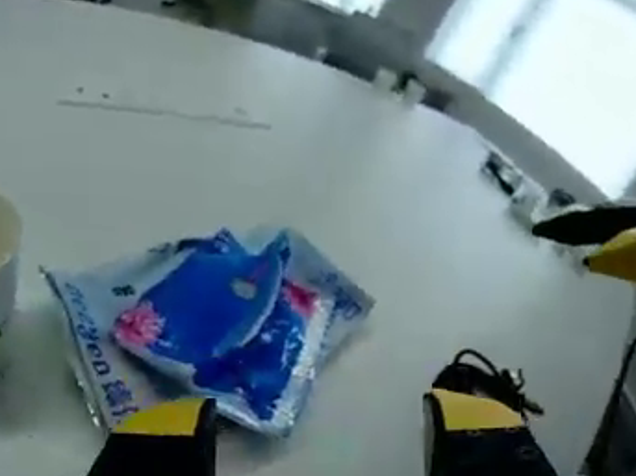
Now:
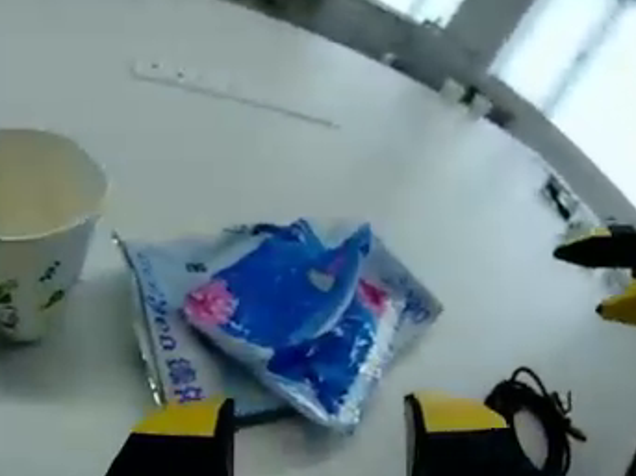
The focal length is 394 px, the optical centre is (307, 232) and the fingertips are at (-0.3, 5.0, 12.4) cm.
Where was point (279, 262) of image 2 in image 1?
[202, 276]
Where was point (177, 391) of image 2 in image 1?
[114, 413]
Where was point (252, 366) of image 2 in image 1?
[181, 382]
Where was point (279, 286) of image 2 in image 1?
[203, 299]
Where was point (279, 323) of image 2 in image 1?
[206, 336]
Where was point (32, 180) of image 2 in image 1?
out of view
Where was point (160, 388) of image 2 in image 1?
[99, 411]
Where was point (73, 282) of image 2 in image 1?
[7, 319]
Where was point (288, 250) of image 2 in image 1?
[211, 263]
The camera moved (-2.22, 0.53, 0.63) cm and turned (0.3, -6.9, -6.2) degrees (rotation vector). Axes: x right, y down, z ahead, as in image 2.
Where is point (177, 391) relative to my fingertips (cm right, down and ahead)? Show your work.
Same point in image 1: (114, 413)
Lens distortion: too large to triangulate
Depth: about 15.9 cm
Right of the camera: about -5.8 cm
Down from the camera: about 7.1 cm
Offset = (right, down, depth) - fingertips = (-5.8, 7.1, 15.9) - (-0.3, 5.0, 12.4) = (-5.5, 2.1, 3.5) cm
Between the fingers? no
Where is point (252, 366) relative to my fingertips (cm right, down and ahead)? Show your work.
Same point in image 1: (181, 382)
Lens distortion: too large to triangulate
Depth: about 17.3 cm
Right of the camera: about -2.5 cm
Down from the camera: about 6.2 cm
Offset = (right, down, depth) - fingertips = (-2.5, 6.2, 17.3) - (-0.3, 5.0, 12.4) = (-2.2, 1.2, 4.9) cm
Between the fingers? no
